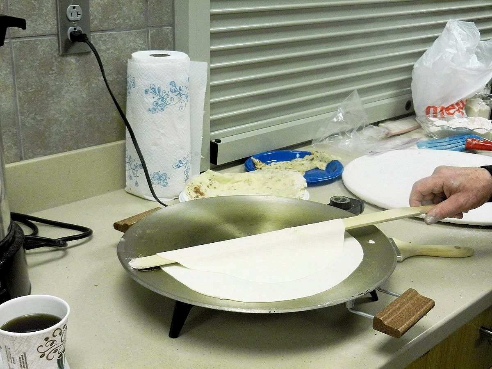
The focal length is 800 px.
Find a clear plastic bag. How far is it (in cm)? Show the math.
Pixel: (354, 132)
Edge pixels: (321, 126), (415, 140)
Apparent span = √((415 - 321)² + (140 - 126)²) = 95 px
Actual span ≈ 22.0 cm
Distance = focal length × actual span / apparent span = 800 × 22.0 / 95 = 185.3 cm
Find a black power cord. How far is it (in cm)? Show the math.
Pixel: (84, 39)
Edge pixels: (78, 30), (162, 204)
Apparent span = √((162 - 78)² + (204 - 30)²) = 193 px
Actual span ≈ 33.1 cm
Distance = focal length × actual span / apparent span = 800 × 33.1 / 193 = 137.2 cm
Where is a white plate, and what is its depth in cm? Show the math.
Pixel: (186, 199)
Edge pixels: (177, 197), (308, 196)
Apparent span = √((308 - 177)² + (197 - 196)²) = 131 px
Actual span ≈ 23.9 cm
Distance = focal length × actual span / apparent span = 800 × 23.9 / 131 = 146.0 cm
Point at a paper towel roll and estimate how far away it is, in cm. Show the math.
Pixel: (165, 121)
Edge pixels: (160, 198), (166, 51)
Apparent span = √((166 - 160)² + (198 - 51)²) = 147 px
Actual span ≈ 26.5 cm
Distance = focal length × actual span / apparent span = 800 × 26.5 / 147 = 144.2 cm
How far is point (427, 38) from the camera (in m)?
2.117
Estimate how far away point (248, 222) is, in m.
1.275
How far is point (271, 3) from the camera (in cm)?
163.1
